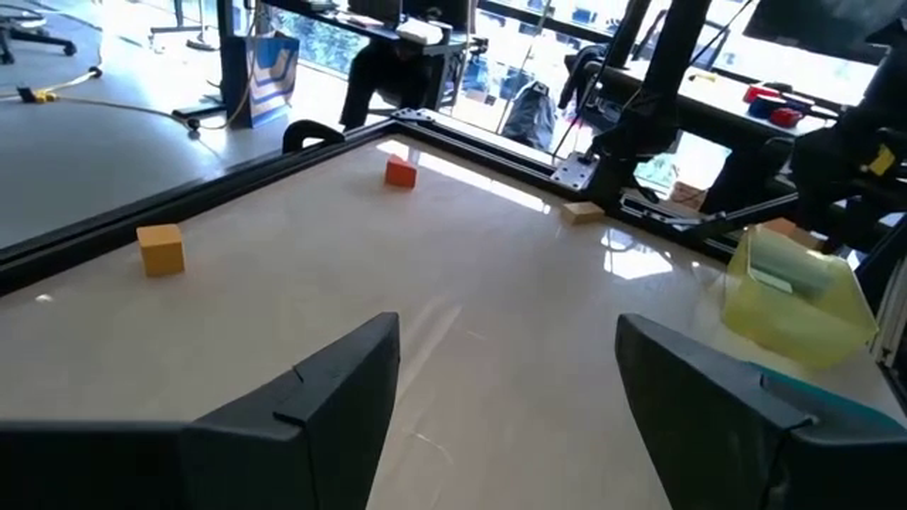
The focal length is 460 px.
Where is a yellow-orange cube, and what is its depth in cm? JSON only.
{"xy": [159, 238], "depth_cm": 37.7}
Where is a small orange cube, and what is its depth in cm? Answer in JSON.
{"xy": [401, 170], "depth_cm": 62.0}
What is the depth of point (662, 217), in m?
0.701
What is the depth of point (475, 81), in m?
3.342
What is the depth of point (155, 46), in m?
3.473
